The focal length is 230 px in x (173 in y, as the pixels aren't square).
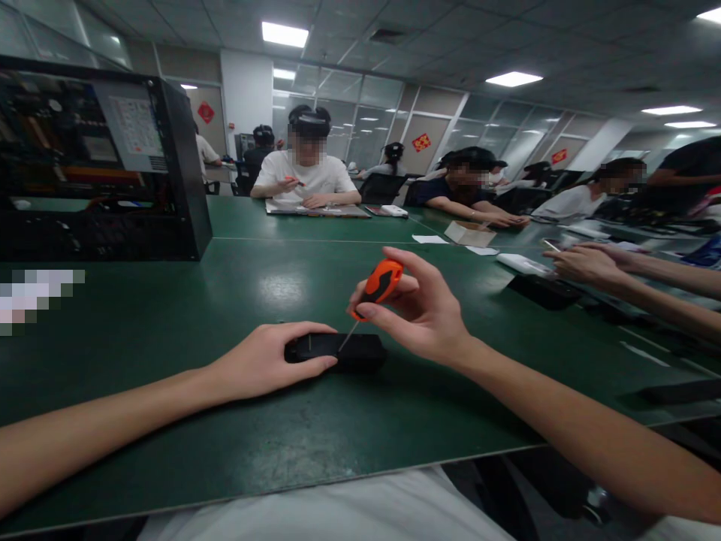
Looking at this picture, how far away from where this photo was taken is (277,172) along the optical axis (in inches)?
43.70

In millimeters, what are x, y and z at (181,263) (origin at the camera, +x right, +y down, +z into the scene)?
(-382, -20, 436)

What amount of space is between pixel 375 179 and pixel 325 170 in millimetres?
1653

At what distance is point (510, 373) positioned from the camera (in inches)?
9.69

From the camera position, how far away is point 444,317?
208 millimetres

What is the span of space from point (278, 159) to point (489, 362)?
1295 mm

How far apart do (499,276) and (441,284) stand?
1.854 ft

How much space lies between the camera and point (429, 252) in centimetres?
74.1

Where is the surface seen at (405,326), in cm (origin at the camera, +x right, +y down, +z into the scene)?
(3.5, 6.2, 20.8)

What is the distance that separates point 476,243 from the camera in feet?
2.872

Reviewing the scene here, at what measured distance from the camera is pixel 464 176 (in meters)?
1.416

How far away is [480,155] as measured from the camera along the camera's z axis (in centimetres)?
137.3

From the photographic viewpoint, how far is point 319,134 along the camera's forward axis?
3.231 feet

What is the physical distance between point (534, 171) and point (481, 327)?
3.649 m

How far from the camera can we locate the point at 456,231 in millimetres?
877

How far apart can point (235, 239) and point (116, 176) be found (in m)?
0.290

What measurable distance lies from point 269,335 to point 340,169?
1.242 metres

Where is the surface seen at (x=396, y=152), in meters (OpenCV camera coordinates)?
(0.329, -1.548, 2.442)
